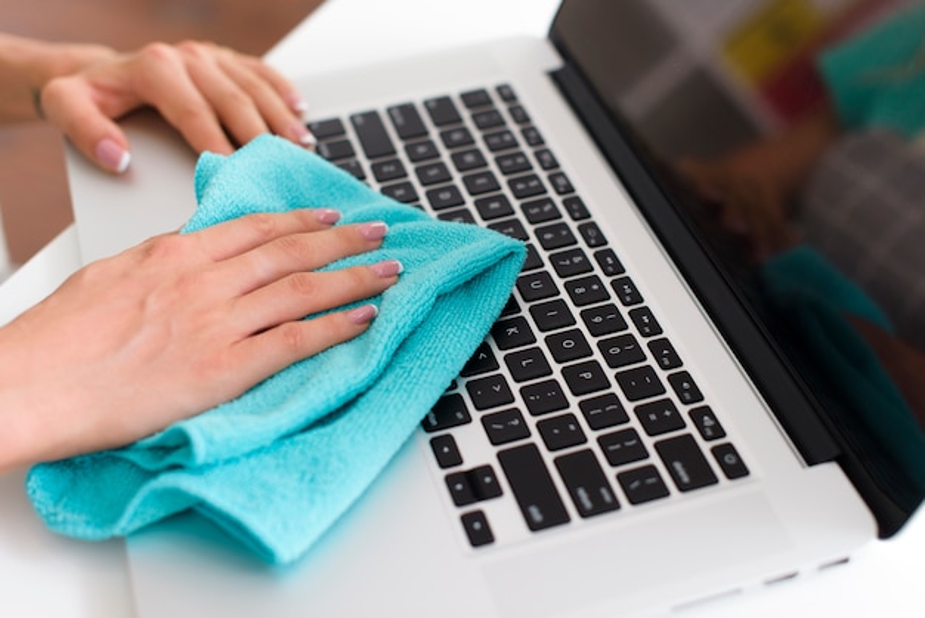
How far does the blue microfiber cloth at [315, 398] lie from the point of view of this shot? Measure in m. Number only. 0.68
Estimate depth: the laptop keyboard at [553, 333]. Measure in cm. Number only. 75
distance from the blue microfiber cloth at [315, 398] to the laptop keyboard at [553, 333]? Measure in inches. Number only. 5
